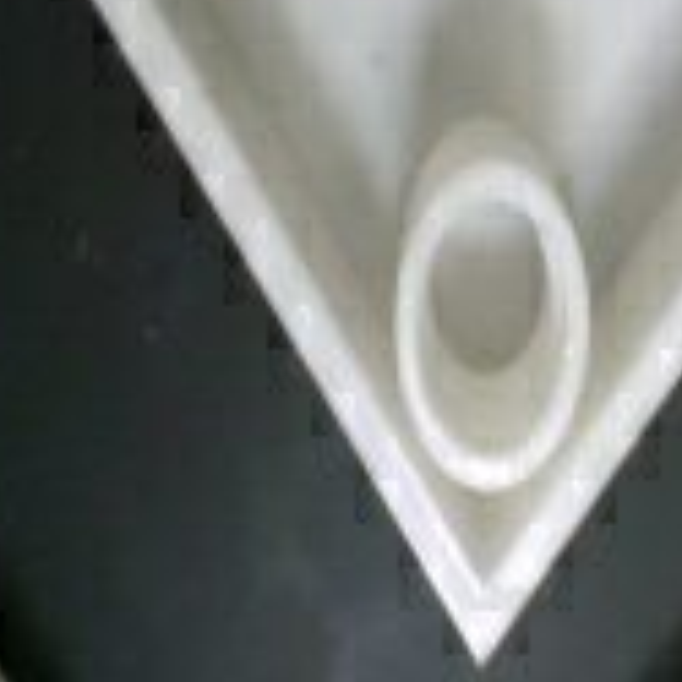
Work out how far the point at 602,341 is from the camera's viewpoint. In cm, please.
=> 15.3 cm
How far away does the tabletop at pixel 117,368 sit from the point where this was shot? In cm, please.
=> 17.8 cm
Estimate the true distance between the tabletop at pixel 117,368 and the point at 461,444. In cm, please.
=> 7.3 cm
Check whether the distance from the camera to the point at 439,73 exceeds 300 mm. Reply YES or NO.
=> NO
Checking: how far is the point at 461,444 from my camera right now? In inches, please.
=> 5.7 in
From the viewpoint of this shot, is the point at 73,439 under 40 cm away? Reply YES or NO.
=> YES
